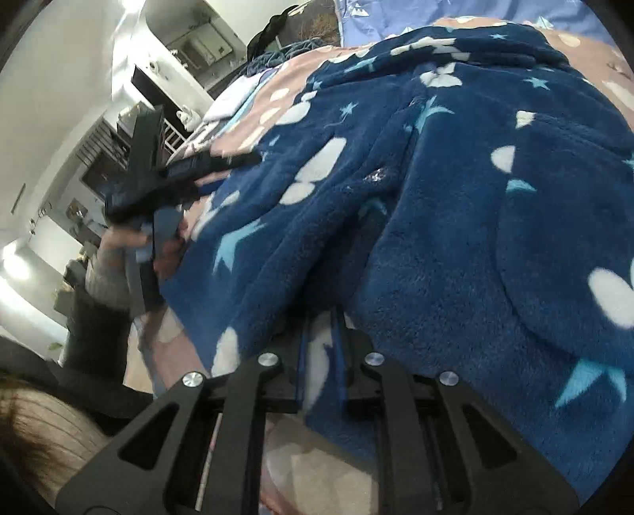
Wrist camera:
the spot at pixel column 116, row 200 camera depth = 15.8 centimetres
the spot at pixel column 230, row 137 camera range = 62.4 centimetres
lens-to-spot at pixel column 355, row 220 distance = 13.3 centimetres
